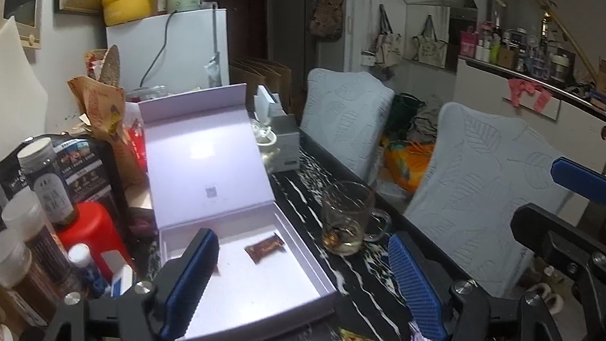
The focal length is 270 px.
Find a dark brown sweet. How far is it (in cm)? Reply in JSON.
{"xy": [264, 247], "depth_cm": 45.1}
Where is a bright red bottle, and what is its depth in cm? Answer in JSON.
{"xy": [91, 237], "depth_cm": 26.9}
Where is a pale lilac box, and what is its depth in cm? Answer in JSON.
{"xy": [240, 271], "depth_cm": 41.4}
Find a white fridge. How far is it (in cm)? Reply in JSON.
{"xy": [180, 47], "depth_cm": 93.5}
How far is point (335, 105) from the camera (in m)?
0.96
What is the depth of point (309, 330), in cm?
32.3
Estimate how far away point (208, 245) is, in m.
0.10
